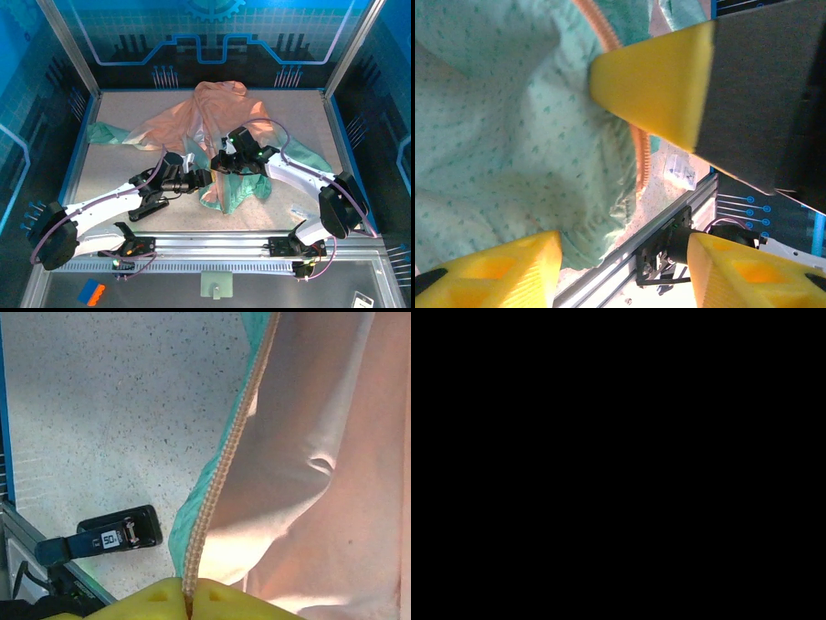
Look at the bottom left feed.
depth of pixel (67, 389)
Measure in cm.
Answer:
39.5 centimeters
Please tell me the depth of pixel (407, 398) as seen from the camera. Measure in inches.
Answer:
6.1 inches
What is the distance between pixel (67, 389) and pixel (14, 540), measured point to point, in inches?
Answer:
14.0 inches
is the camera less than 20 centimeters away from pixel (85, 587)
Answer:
no
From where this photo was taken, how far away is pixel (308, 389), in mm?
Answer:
178 millimeters
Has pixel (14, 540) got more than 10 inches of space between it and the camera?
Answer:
yes
